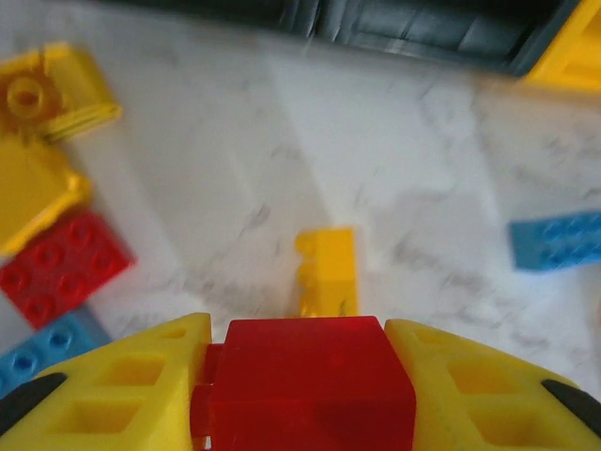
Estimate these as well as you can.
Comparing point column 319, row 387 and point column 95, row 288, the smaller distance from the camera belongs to point column 319, row 387.
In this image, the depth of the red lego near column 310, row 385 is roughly 6.7 centimeters.
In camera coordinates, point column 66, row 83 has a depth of 16.0 centimeters.
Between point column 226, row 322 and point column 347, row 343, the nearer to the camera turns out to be point column 347, row 343.
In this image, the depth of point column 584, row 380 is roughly 24.1 centimeters.
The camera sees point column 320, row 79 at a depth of 20.7 centimeters.
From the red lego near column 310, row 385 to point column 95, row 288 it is 13.3 centimeters.
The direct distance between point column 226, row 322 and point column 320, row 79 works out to 14.3 centimeters.
